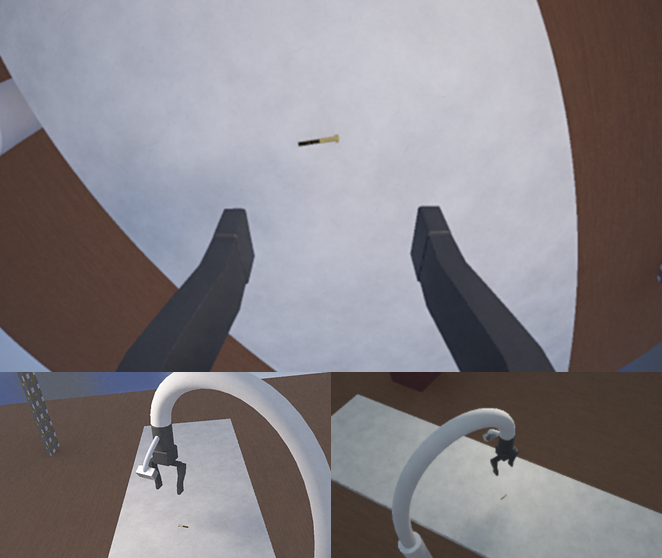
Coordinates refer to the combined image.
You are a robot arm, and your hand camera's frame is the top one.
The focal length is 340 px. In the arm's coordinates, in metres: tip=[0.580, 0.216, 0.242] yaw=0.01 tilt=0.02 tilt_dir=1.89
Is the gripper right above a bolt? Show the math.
Bolt: at (319, 140)
Where the gripper would land: (332, 104)
Error right in the image ≈ -0.011 m
Error up in the image ≈ -0.032 m
Image right, in the arm's axes = (cos(yaw), sin(yaw)) = (cos(0.01), sin(0.01)) = (1.000, 0.010)
Image up, in the arm's axes = (-sin(yaw), cos(yaw)) = (-0.010, 1.000)
Move = error right * image right + error up * image up = -0.011 * (1.000, 0.010) + (-0.032) * (-0.010, 1.000) = (-0.011, -0.032) m
Target = tip + move = (0.580, 0.216) + (-0.011, -0.032) = (0.569, 0.184) m
Length of the move = sqrt((-0.011)^2 + (-0.032)^2) = 0.034 m
Lined up (within 0.02 m)? 0.034 >= 0.02, so no
